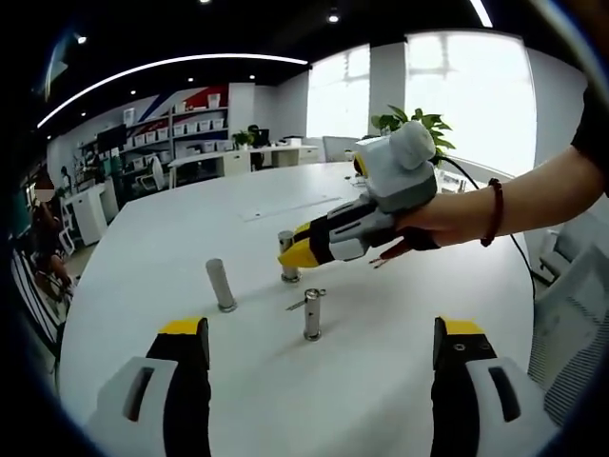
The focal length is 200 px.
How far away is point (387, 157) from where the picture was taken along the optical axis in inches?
6.19

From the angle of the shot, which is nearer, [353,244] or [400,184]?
[400,184]

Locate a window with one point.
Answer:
(466, 86)

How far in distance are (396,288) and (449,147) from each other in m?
0.720

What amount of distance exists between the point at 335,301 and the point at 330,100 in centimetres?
419.0

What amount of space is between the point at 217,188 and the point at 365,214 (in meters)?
0.695

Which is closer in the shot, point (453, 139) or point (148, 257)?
point (148, 257)

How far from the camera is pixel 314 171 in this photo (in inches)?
39.11

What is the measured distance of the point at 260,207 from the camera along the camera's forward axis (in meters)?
0.521

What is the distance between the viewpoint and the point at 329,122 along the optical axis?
11.865ft

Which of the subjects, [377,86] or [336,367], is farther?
[377,86]

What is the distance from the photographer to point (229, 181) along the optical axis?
81.3cm

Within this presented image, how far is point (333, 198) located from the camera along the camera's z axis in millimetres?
594

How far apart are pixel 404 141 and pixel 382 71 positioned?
3284 millimetres

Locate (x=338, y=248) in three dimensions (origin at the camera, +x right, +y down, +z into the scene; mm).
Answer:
(21, 16, 190)

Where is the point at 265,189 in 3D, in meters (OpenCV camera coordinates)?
(-0.180, -0.145, 0.678)

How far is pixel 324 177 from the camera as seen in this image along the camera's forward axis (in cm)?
87.2

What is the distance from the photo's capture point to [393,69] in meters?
2.076
